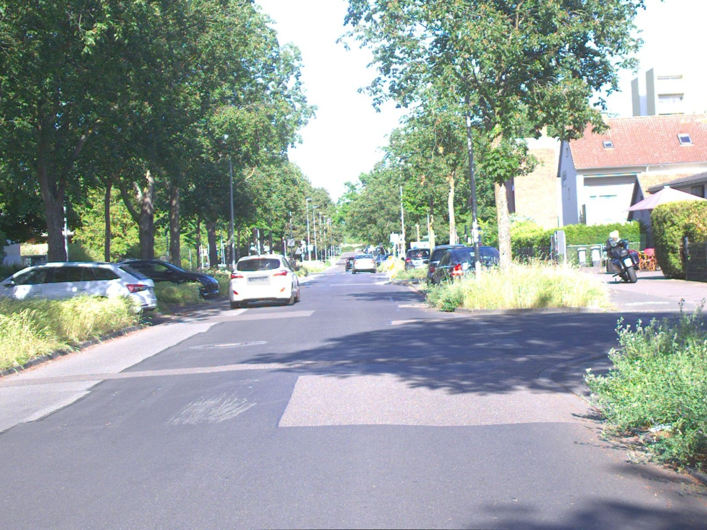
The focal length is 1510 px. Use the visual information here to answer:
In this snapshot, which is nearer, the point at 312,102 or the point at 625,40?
the point at 625,40

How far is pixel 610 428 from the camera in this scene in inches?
494

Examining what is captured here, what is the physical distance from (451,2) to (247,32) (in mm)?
9235

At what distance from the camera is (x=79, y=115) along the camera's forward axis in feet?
122

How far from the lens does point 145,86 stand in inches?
1381

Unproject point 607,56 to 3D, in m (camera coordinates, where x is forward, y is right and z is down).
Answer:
(36.36, 6.12, -4.98)

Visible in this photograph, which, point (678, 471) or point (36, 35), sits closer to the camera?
point (678, 471)

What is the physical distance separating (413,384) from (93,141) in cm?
2714

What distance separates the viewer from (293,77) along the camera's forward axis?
58322 millimetres

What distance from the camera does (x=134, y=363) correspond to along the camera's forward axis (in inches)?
857

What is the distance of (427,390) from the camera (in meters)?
15.8

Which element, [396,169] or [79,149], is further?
[396,169]

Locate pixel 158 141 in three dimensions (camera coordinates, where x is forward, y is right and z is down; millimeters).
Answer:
(48231, -6211, -3887)

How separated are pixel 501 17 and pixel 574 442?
22372 mm

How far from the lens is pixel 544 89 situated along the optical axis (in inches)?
1361

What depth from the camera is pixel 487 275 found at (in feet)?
123

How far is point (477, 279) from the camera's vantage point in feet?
120

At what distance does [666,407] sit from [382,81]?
81.4 ft

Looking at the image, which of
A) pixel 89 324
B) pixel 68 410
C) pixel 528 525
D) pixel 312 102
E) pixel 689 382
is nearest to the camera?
pixel 528 525

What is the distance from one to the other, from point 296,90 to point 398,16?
3237cm

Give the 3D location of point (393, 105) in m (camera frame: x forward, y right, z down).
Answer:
(35.20, 0.92, -3.68)

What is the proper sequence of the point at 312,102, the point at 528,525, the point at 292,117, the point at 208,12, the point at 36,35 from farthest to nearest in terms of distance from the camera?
1. the point at 312,102
2. the point at 292,117
3. the point at 208,12
4. the point at 36,35
5. the point at 528,525

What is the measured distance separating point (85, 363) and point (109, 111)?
22385mm
